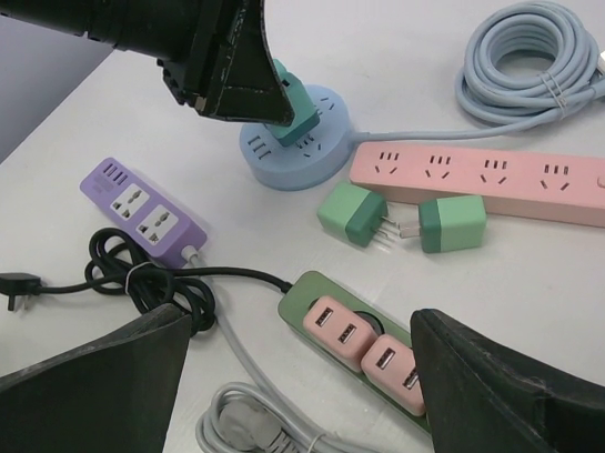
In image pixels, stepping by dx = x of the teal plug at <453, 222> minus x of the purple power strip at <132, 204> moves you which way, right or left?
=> Right
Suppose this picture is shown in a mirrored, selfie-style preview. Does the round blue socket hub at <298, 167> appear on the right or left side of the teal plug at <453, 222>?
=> Right
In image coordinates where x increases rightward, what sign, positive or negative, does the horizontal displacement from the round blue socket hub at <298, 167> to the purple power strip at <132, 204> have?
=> Negative
